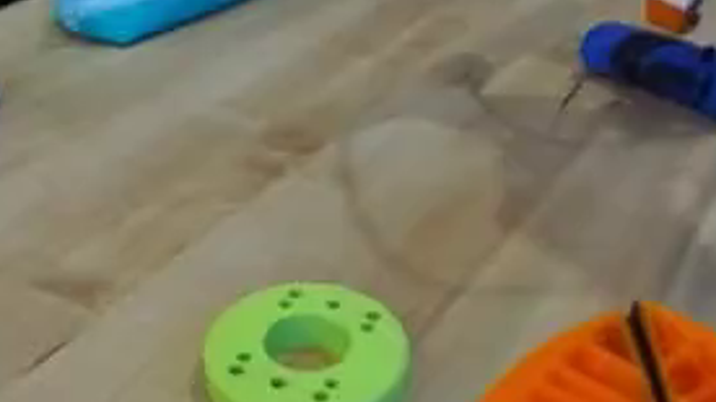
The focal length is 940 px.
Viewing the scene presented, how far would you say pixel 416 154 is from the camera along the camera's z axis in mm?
588

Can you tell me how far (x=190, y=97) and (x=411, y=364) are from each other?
0.952 feet

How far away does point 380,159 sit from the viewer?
1.912ft

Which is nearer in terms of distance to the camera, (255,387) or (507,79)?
(255,387)

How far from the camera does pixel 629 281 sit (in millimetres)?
485

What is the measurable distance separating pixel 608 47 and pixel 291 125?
9.31 inches

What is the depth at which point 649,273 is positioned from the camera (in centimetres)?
49.1

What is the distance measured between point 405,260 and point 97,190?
180mm

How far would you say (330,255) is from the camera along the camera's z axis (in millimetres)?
492

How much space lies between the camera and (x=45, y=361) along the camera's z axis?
41.6 cm

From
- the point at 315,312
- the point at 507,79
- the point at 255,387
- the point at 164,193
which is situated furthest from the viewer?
the point at 507,79

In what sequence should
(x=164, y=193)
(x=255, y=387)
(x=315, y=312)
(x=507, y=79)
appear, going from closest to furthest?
(x=255, y=387)
(x=315, y=312)
(x=164, y=193)
(x=507, y=79)

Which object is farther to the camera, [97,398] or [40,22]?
[40,22]

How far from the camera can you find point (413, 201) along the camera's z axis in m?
0.54

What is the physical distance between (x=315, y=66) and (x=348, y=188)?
168mm

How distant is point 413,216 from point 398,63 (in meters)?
0.21

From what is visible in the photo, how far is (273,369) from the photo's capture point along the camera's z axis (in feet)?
1.27

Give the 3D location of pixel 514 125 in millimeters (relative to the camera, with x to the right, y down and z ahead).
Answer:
(104, -49, 629)

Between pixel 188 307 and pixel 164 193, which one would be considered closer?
pixel 188 307

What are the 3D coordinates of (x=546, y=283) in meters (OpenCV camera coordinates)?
(0.097, 0.043, 0.480)

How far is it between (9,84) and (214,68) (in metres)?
0.14

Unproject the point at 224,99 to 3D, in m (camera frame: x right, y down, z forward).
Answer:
(-0.088, -0.066, 0.641)

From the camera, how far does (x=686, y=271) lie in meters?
0.49
